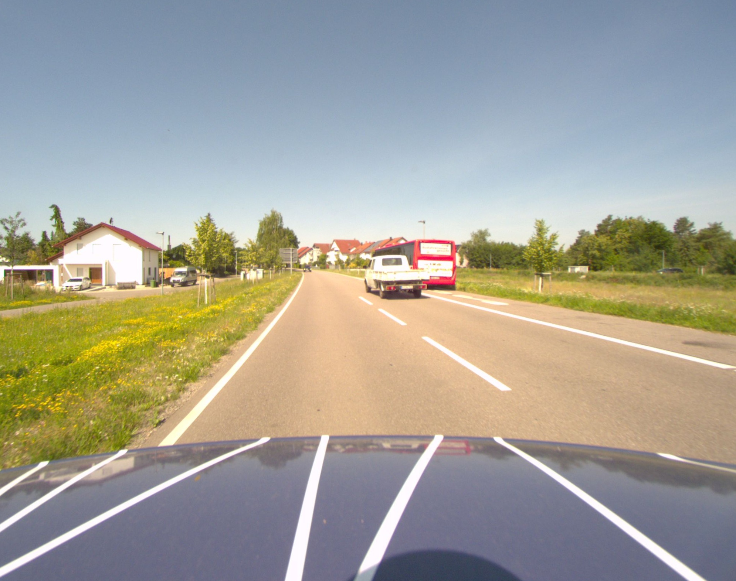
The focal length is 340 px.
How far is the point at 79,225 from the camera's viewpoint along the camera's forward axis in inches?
2670

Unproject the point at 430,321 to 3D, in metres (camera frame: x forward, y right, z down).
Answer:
(10.04, 1.71, 0.86)

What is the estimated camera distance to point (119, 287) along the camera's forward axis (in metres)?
35.6

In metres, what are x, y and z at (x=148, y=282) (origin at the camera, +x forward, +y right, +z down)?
(44.40, -31.43, -1.11)

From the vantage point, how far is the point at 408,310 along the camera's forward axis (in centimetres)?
1207

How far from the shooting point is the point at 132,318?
13.6 meters

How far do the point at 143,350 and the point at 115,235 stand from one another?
45560 mm

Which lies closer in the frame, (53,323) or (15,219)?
(53,323)

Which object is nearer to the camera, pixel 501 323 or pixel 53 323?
pixel 501 323

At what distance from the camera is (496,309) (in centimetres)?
1258

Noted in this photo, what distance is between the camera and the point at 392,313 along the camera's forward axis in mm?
11424

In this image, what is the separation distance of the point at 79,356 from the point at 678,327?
1448 cm

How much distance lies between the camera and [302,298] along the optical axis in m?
16.9

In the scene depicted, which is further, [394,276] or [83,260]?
[83,260]

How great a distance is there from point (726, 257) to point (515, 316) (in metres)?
76.5

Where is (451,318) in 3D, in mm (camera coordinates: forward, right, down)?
(10641, 2416, 803)

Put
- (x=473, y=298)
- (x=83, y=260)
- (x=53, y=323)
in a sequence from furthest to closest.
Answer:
(x=83, y=260), (x=473, y=298), (x=53, y=323)

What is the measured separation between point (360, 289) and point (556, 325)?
532 inches

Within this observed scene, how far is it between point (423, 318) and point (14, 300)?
24.5m

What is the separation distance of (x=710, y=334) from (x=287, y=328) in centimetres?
1000

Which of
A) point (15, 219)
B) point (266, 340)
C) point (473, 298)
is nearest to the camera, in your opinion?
point (266, 340)

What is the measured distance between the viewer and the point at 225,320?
990 centimetres

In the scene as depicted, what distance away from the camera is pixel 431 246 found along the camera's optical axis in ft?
65.3
